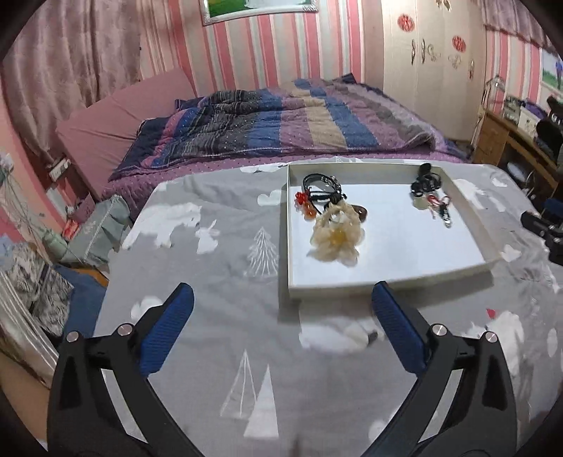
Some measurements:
Input: Does the camera see the grey printed cloth at (218, 252) from a shorter distance than the point at (447, 150)? Write 1 for yes and 0 for no.
Output: 1
Input: The point at (250, 83) vs the point at (156, 289): is the first one nearer the camera? Write 1 for yes and 0 for no.
Output: 0
Input: Tell me which of the point at (314, 379) and the point at (319, 251) sits nearer to the lens.
Output: The point at (314, 379).
Input: Along the viewing direction, how far away is the point at (367, 76) in inches?
Output: 81.0 inches.
Input: Can you measure the point at (314, 379) to the grey printed cloth at (218, 252) in inches?
Output: 8.2 inches.
Input: How far away from the viewer does the point at (214, 349) sit in inches?
Output: 8.0 inches.
Input: Estimate, in the real 3D scene, the distance from the point at (319, 251) to the point at (156, 289). I need it in inches.
Output: 9.1 inches.
